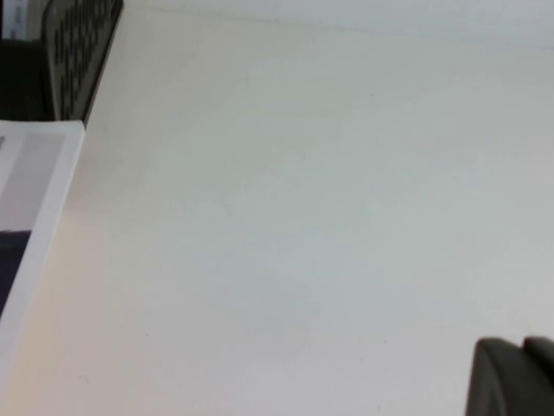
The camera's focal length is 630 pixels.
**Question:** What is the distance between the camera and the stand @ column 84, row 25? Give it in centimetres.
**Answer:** Maybe 40.0 cm.

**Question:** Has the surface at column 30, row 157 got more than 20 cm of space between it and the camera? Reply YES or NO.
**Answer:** YES

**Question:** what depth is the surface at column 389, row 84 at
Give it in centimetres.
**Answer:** About 52.1 cm.

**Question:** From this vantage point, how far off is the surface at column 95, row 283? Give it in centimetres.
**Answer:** Looks like 32.3 cm.

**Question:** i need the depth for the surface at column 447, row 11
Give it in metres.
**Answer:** Close to 0.590 m.

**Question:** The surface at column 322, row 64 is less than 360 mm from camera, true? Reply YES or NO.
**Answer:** NO

